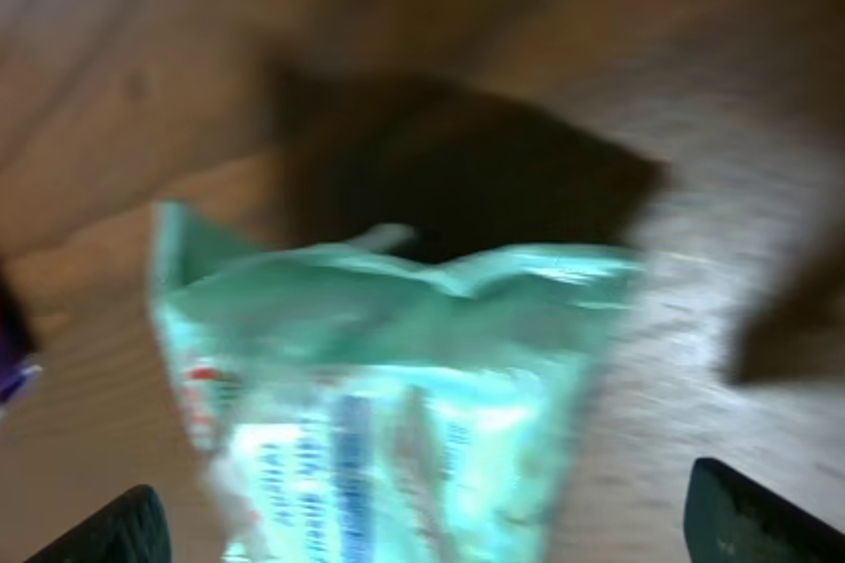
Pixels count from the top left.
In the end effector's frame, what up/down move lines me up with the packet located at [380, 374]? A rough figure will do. Up: 21 millimetres.
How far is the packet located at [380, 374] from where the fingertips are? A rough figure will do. 23 millimetres.
